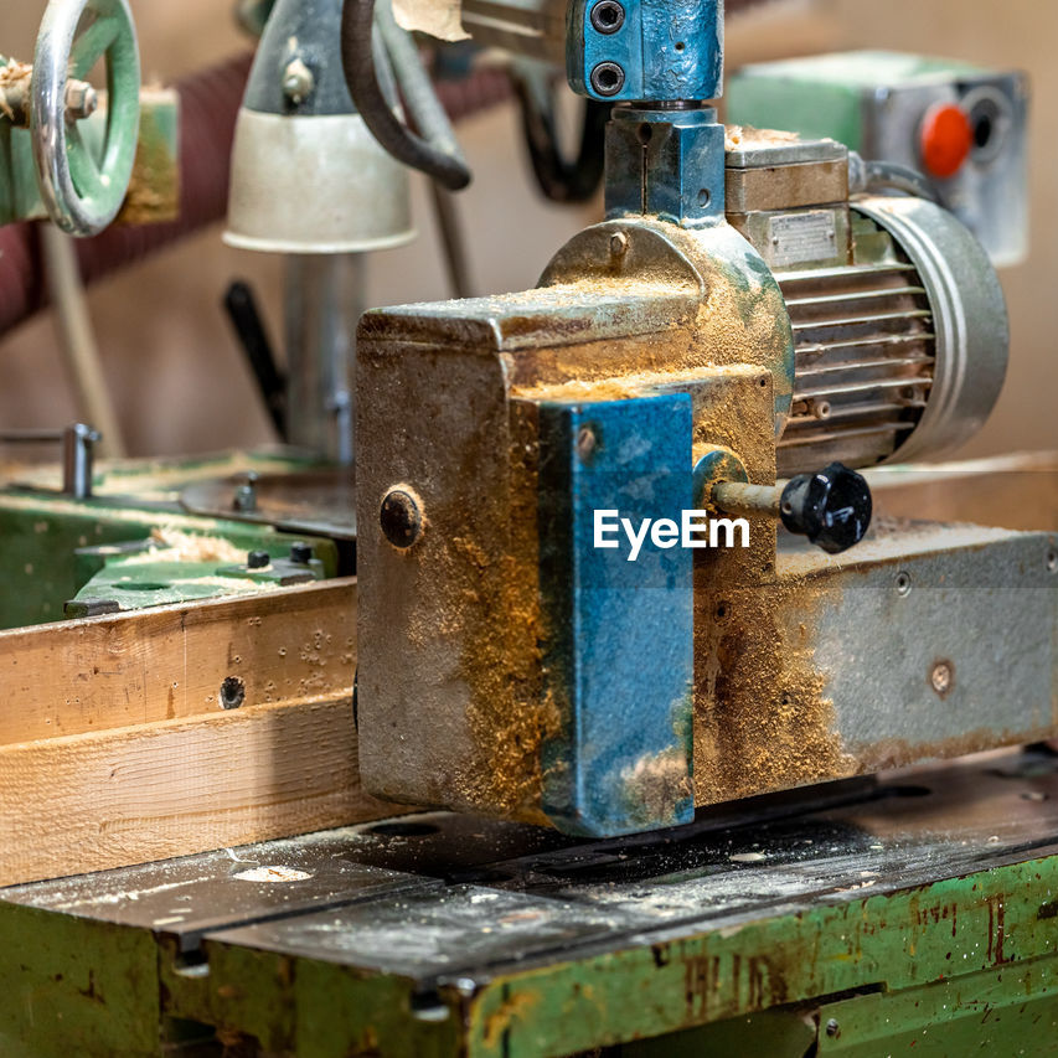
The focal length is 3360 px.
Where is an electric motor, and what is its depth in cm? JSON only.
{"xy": [871, 309], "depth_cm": 181.7}
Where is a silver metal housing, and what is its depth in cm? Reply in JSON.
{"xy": [951, 321], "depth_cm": 183.5}
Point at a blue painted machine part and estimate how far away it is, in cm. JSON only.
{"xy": [618, 617], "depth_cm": 164.0}
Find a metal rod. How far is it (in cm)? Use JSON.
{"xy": [80, 337], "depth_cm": 237.9}
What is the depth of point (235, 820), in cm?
177.1
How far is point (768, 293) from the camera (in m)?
1.730
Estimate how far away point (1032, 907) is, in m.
1.766
